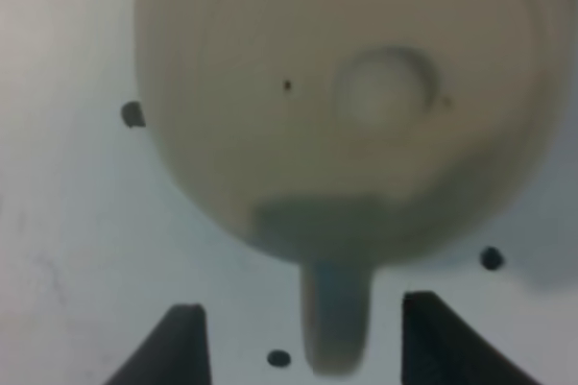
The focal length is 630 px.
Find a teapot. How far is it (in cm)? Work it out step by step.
Location: (352, 72)
Edge pixels: (157, 145), (547, 145)
Size in the image = 547 - 157 = 390 px
Real size ≈ 10.7 cm
Depth = focal length * real size / size in the image = 630 * 10.7 / 390 = 17.3 cm
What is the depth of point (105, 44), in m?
0.169
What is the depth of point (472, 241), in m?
0.186
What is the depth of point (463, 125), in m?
0.172
